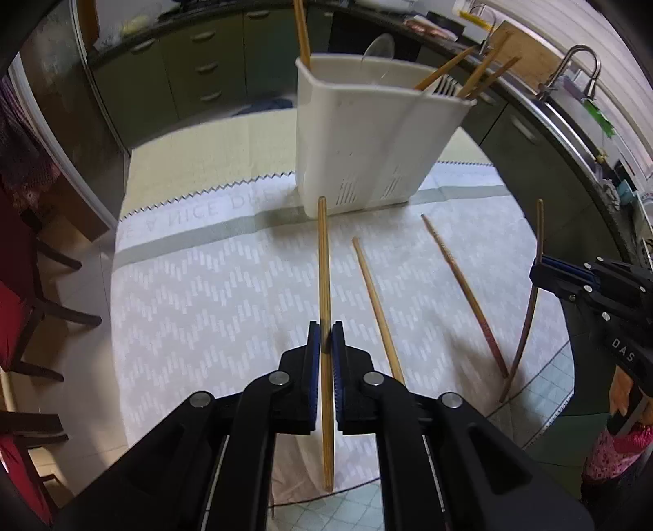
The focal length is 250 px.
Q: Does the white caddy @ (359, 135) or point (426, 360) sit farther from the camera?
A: Point (426, 360)
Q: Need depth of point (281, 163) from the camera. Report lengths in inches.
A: 11.6 in
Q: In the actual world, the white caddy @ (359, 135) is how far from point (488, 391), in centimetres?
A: 28.8 cm
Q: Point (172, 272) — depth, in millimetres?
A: 227 mm
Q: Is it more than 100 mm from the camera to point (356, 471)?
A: Yes
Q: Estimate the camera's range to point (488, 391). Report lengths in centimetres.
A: 21.3 cm
